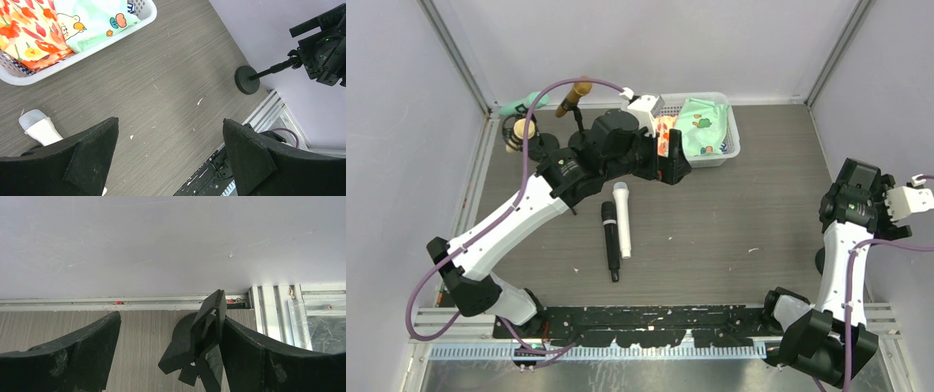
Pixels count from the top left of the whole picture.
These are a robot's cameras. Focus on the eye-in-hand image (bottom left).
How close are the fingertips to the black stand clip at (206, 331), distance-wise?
The gap is 3.9 cm.

